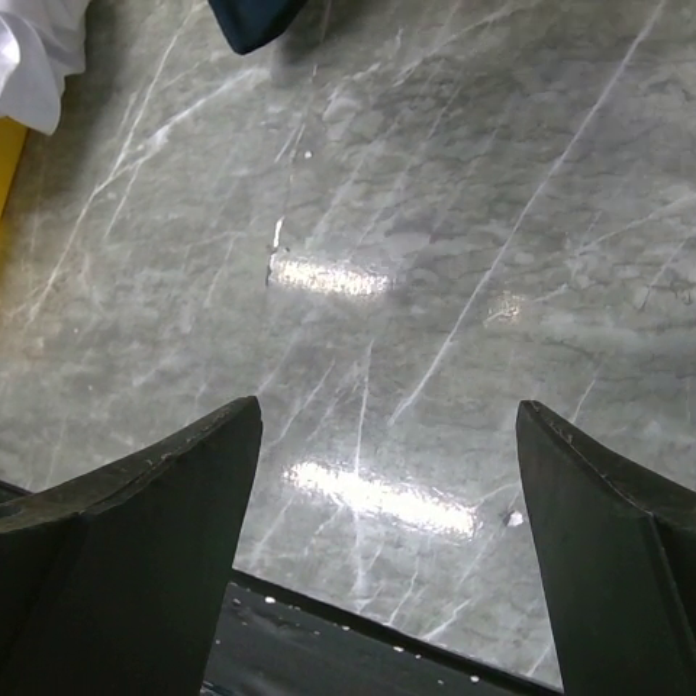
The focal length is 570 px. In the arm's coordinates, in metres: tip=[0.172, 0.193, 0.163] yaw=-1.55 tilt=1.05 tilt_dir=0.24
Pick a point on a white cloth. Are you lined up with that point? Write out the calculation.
White cloth: at (3, 54)
Going straight down, the gripper lands at: (507, 418)
Error right in the picture ~ -0.294 m
Error up in the picture ~ 0.226 m
Picture right, in the arm's axes = (cos(yaw), sin(yaw)) = (cos(-1.55), sin(-1.55)) = (0.021, -1.000)
Picture up, in the arm's axes = (-sin(yaw), cos(yaw)) = (1.000, 0.021)
Move = error right * picture right + error up * picture up = -0.294 * (0.021, -1.000) + 0.226 * (1.000, 0.021) = (0.220, 0.299) m
Goal = tip + move = (0.172, 0.193) + (0.220, 0.299) = (0.392, 0.492) m
Distance to move = sqrt(0.220**2 + 0.299**2) = 0.371 m
Lined up (within 0.02 m)? 0.371 >= 0.02, so no
